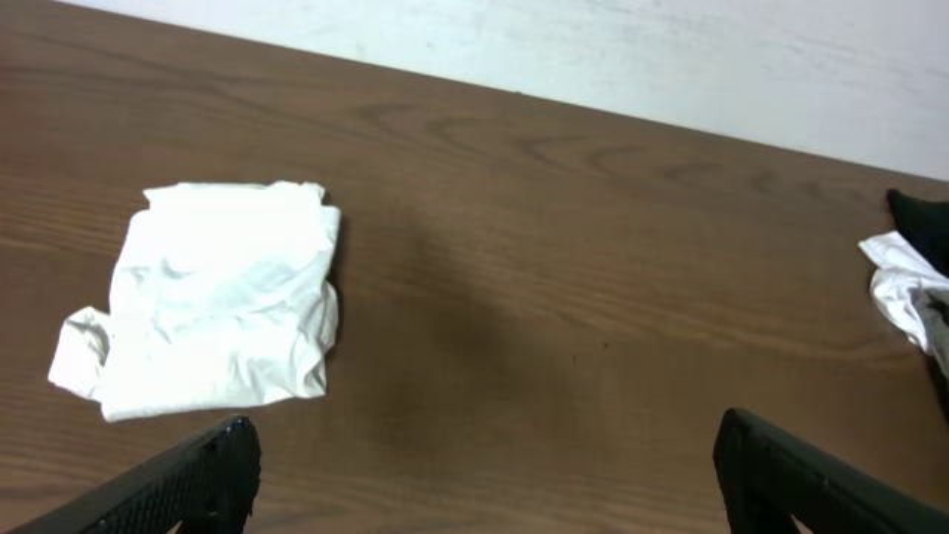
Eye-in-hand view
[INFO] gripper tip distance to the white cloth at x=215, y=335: 315 millimeters
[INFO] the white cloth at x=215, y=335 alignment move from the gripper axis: 190 millimeters left, 125 millimeters down
